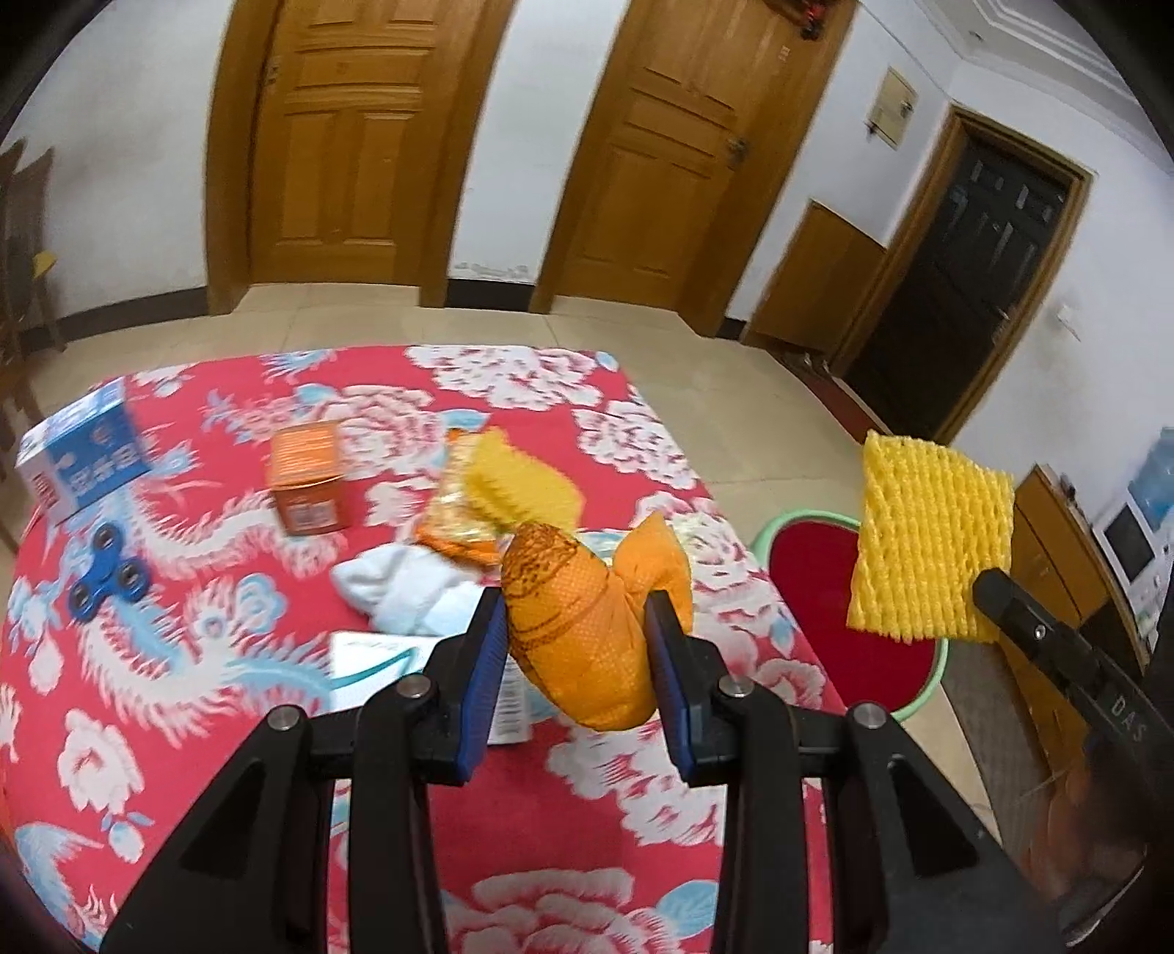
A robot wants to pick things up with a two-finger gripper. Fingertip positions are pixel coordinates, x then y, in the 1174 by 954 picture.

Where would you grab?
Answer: [[262, 498], [362, 480]]

